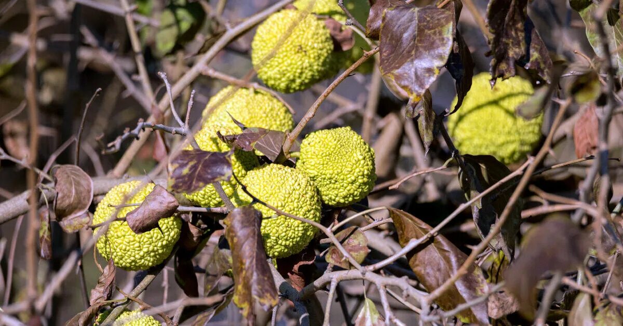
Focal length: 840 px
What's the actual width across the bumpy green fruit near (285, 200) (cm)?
10.1 centimeters.
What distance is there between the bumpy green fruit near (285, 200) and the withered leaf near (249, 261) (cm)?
10.7 centimeters.
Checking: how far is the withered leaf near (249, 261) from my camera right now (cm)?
83.9 centimeters.
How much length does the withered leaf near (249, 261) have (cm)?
11.3 centimeters.
